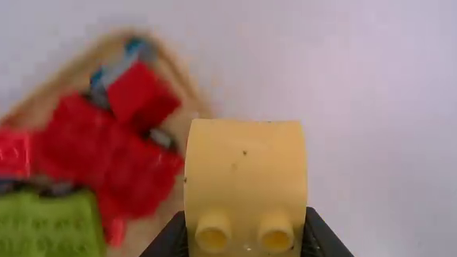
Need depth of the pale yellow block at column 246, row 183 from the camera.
0.079 m
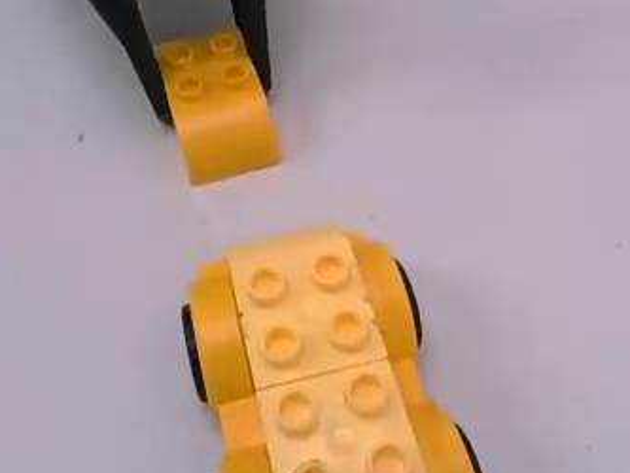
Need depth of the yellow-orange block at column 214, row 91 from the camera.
0.250 m
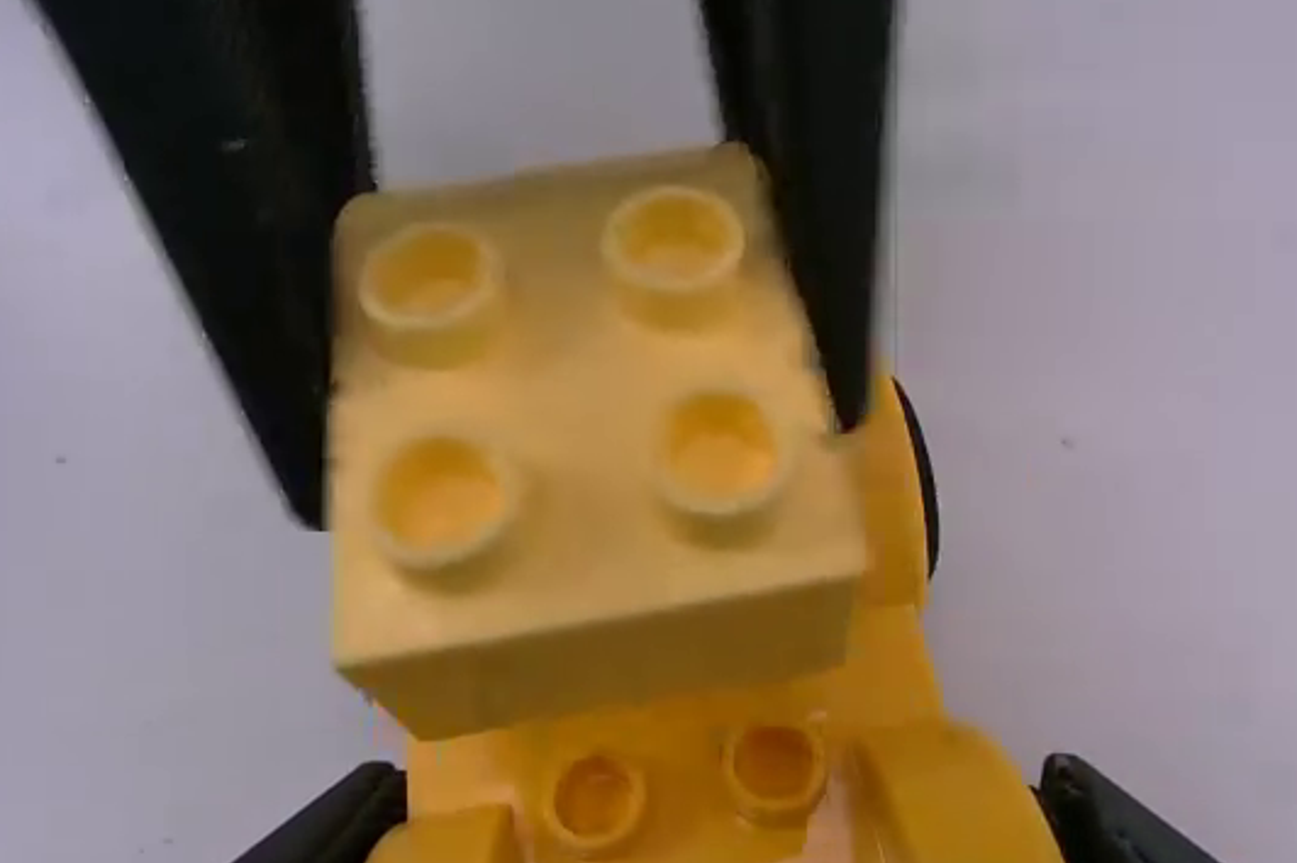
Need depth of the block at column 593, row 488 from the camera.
0.060 m
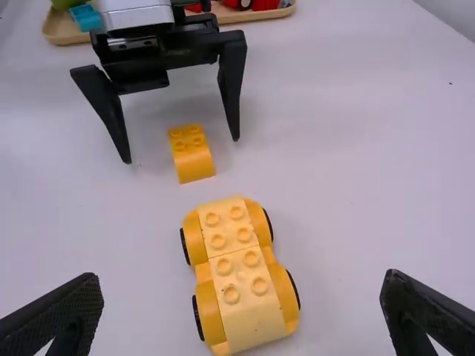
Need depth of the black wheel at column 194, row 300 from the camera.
0.168 m
